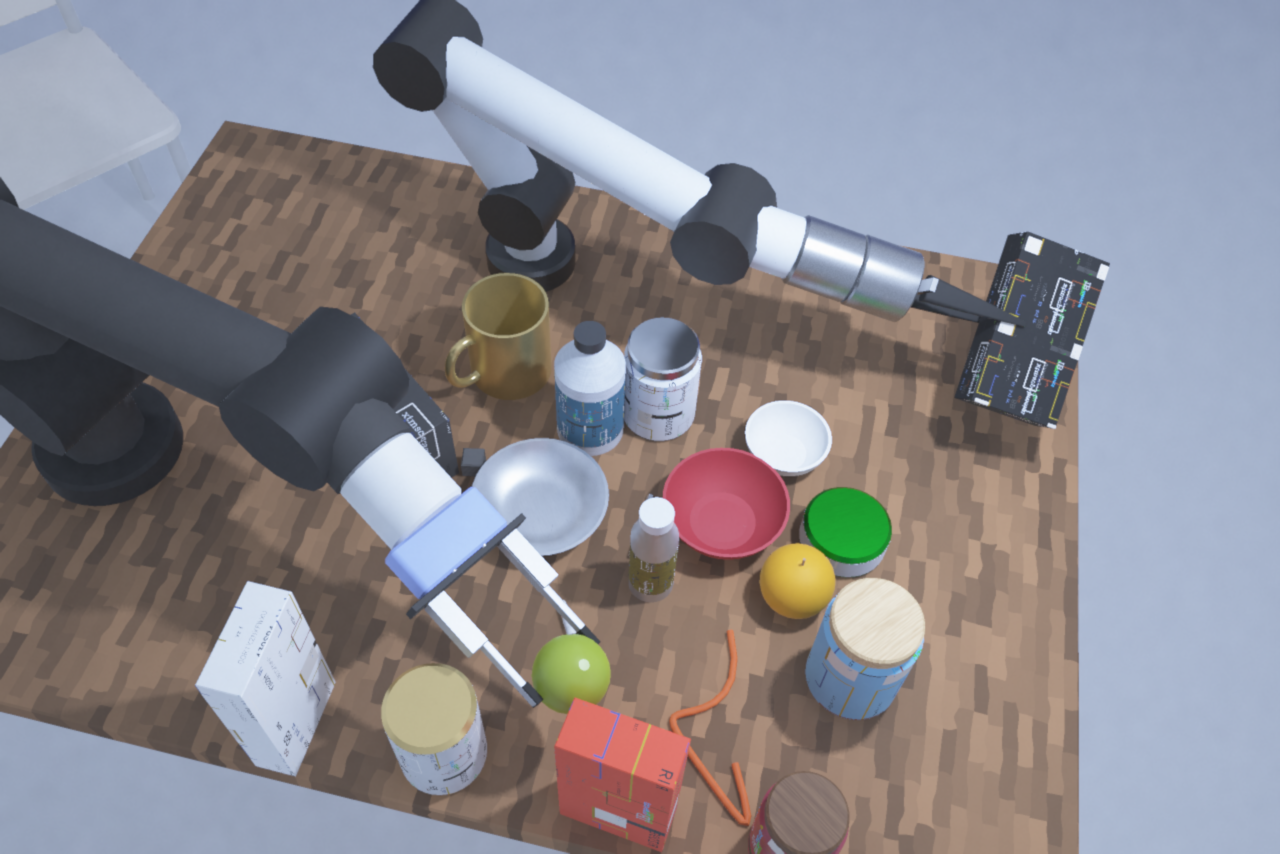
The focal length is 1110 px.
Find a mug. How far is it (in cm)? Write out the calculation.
Location: (509, 355)
Edge pixels: (490, 395), (523, 276)
Size in pixels = sqrt((523 - 490)^2 + (395 - 276)^2) = 123 px
Real size: about 12.9 cm
Depth = focal length * real size / size in pixels = 1110 * 12.9 / 123 = 116.4 cm
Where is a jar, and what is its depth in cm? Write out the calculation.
Location: (865, 648)
Edge pixels: (819, 629), (911, 668)
Size in pixels = sqrt((911 - 819)^2 + (668 - 629)^2) = 100 px
Real size: about 7.9 cm
Depth = focal length * real size / size in pixels = 1110 * 7.9 / 100 = 87.7 cm
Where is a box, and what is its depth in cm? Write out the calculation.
Location: (619, 773)
Edge pixels: (555, 752), (678, 796)
Size in pixels = sqrt((678 - 555)^2 + (796 - 752)^2) = 131 px
Real size: about 9.3 cm
Depth = focal length * real size / size in pixels = 1110 * 9.3 / 131 = 78.8 cm
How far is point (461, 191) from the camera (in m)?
1.353
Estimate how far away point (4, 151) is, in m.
2.066
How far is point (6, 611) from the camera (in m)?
1.017
